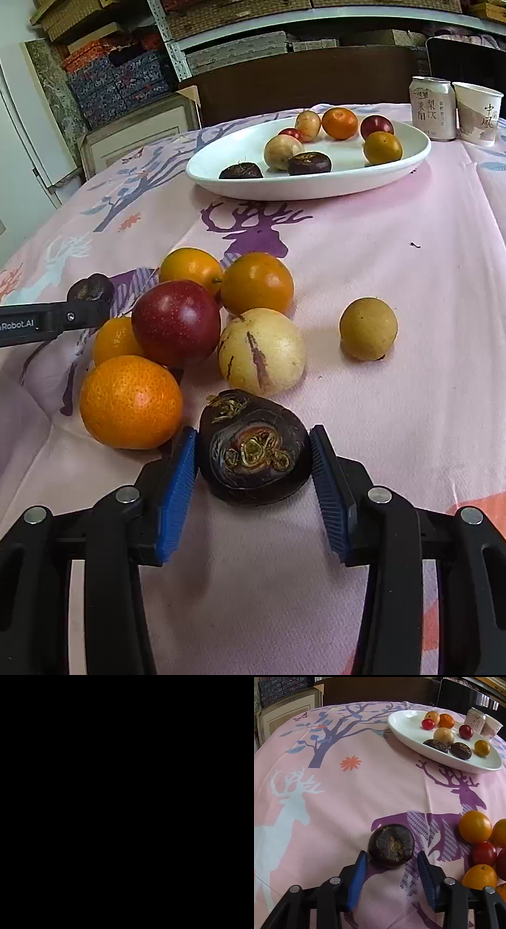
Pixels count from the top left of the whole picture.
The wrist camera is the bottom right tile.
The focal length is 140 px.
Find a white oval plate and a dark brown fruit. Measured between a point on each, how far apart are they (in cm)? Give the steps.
White oval plate: pixel (407, 725), depth ~ 26.0 cm
Dark brown fruit: pixel (390, 845), depth ~ 11.5 cm
Difference across the image ~ 23.7 cm
Depth difference = 26.0 - 11.5 = 14.5 cm
Straight-line distance = sqrt(difference across the image**2 + depth difference**2) = sqrt(23.7**2 + 14.5**2) = 27.8 cm
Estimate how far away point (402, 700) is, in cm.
76.9
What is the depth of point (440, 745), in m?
0.19
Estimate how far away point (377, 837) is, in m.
0.12
